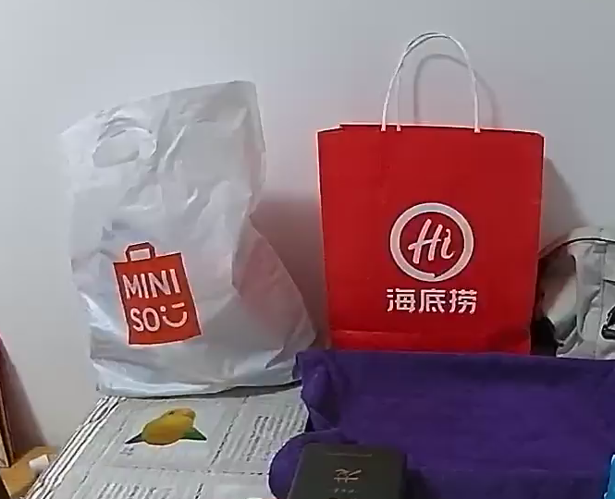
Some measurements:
| Distance (the point at column 337, row 138, the point at column 103, row 230) (millimeters) | 249 |
| further back: the point at column 101, row 55 or the point at column 103, row 230 | point at column 101, row 55 |
| camera range gap the point at column 29, row 452 over the point at column 337, row 138 (millimeters) | 283 |
